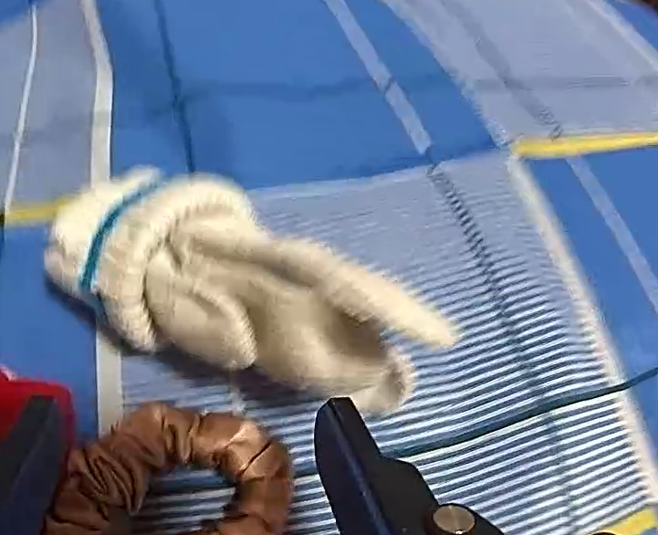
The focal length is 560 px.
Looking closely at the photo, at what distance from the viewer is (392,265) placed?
197mm

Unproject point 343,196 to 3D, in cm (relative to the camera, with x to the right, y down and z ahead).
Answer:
(0.6, -2.6, 21.2)

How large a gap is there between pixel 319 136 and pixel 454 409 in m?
0.12

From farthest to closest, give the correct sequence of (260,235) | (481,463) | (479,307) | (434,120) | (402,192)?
(434,120), (402,192), (479,307), (481,463), (260,235)

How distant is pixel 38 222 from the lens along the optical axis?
192mm

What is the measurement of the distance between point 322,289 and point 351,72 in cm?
16.2

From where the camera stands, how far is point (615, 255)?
0.21m

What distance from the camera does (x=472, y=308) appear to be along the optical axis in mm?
190

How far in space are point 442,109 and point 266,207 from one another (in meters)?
0.10

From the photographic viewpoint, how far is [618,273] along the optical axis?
0.21 metres

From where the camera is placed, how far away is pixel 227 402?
16.5 centimetres

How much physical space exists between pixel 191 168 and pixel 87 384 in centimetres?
9.4

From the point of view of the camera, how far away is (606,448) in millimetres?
168

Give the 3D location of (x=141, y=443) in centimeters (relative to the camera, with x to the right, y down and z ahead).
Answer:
(-4.5, 4.4, 12.9)

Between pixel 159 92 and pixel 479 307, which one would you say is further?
pixel 159 92

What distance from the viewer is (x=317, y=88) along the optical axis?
0.24 metres

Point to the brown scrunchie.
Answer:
[168,512]

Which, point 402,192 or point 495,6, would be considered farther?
point 495,6
